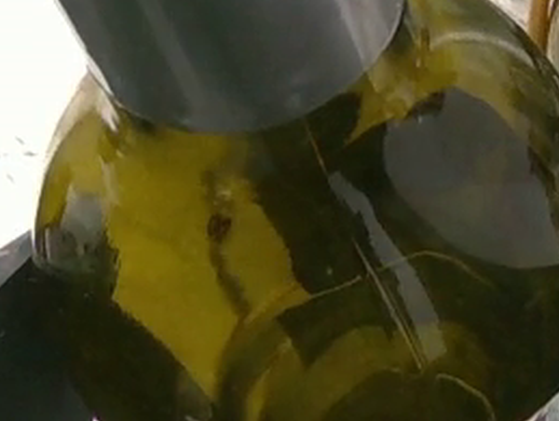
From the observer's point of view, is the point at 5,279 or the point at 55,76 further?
the point at 55,76

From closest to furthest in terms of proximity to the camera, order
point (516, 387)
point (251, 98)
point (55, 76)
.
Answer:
point (251, 98) < point (516, 387) < point (55, 76)

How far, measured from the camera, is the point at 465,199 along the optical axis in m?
0.095

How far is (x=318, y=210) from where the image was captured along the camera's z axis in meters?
0.091

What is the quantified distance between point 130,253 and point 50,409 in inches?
1.16

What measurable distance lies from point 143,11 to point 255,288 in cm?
3.5

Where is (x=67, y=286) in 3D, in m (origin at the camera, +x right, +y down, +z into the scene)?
(-0.025, 0.009, 0.106)

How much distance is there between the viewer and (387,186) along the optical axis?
0.092 m

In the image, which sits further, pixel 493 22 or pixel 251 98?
pixel 493 22

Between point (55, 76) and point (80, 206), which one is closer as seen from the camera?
point (80, 206)

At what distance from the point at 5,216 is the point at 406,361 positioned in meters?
0.304

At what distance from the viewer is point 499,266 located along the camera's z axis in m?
0.099

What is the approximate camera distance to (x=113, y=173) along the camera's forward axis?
0.317 ft

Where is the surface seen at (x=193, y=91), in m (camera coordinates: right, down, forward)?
(-0.008, -0.011, 0.081)

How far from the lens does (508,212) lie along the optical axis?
98 millimetres

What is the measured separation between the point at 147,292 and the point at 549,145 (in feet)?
0.166

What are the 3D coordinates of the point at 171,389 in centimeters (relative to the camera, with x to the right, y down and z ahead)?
(-1.2, 2.0, 10.0)

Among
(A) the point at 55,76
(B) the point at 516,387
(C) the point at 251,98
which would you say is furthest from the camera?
(A) the point at 55,76

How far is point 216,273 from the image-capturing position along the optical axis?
0.095 m

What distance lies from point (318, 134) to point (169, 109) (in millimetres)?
15

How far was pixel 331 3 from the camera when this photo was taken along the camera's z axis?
0.251ft

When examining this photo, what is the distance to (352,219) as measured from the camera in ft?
0.302
